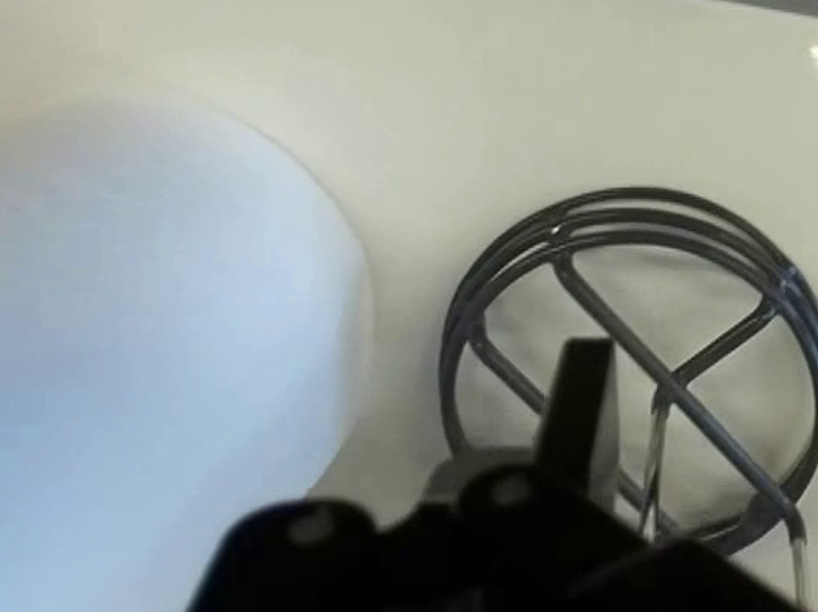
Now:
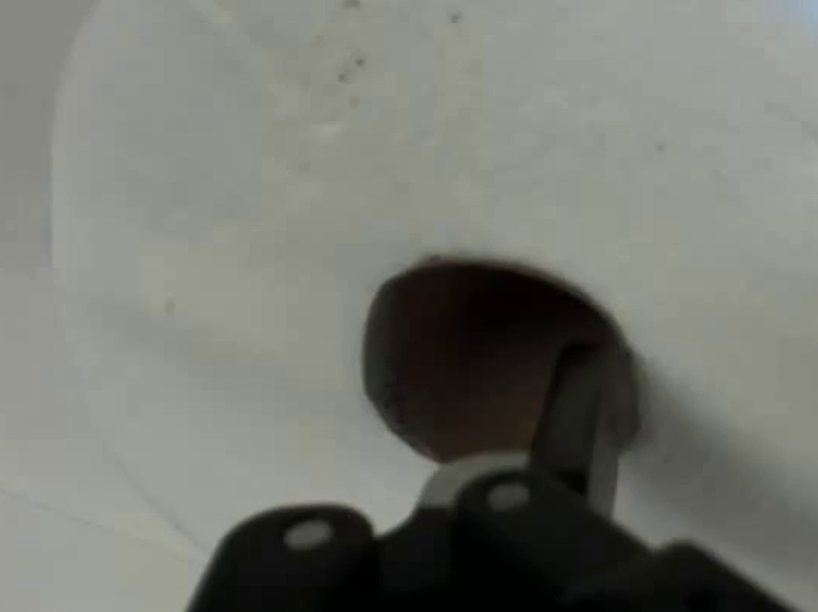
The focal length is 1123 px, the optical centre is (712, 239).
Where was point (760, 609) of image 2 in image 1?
on the gripper
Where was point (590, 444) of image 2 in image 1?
on the gripper
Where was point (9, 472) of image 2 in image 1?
out of view
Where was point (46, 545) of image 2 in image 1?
out of view
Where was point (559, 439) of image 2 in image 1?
on the gripper
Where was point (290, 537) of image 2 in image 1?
on the gripper
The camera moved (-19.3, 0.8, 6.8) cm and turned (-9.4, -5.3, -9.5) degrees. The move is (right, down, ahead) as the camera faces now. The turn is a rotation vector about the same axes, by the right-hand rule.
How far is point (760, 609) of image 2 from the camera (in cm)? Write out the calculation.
Same point in image 1: it moves with the camera, so can't triangulate
Estimated depth ~ 9.0 cm
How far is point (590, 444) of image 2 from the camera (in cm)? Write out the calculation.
Same point in image 1: it moves with the camera, so can't triangulate
Estimated depth ~ 12.8 cm
